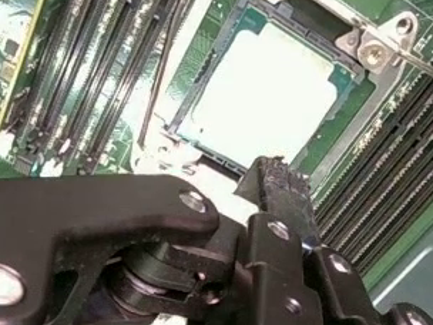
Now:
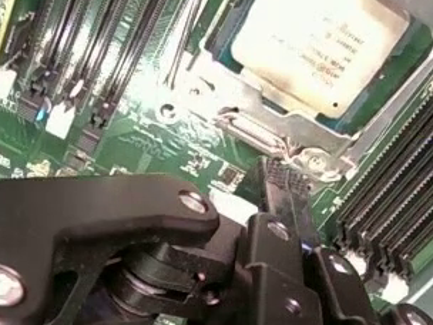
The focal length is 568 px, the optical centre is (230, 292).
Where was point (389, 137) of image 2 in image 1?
[329, 184]
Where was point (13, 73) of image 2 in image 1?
[12, 135]
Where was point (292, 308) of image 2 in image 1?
on the gripper
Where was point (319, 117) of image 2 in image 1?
hidden
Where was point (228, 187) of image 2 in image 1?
hidden
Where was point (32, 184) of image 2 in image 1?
on the gripper
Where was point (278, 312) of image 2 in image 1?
on the gripper
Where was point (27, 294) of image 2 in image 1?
on the gripper
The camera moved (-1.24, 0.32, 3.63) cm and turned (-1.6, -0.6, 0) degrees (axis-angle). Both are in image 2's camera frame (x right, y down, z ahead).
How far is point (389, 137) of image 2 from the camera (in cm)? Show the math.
In image 1: (329, 184)
Lens distortion: small
Corrected for the turn = (329, 184) rotated by (1.6, 0.6, 0) degrees = (336, 167)
Parallax in x = 336 - 389 = -53 px
Pixels from centre = 336 - 230 = 106 px
Depth = (focal length * move right - pixels from centre * move ahead) / parallax = (568 * (-1.24) - 106 * 3.63) / (-53) = (-704.32 - 384.78) / (-53) = -1089.1 / (-53) = 20.5 cm
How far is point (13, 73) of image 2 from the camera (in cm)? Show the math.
In image 1: (12, 135)
Lens distortion: small
Corrected for the turn = (12, 135) rotated by (1.6, 0.6, 0) degrees = (17, 118)
Parallax in y = 118 - 73 = 45 px
Pixels from centre = 118 - 292 = -174 px
Depth = (focal length * move down - pixels from centre * move ahead) / parallax = (568 * 0.32 - (-174) * 3.63) / 45 = (181.76 - (-631.62)) / 45 = 813.38 / 45 = 18.1 cm
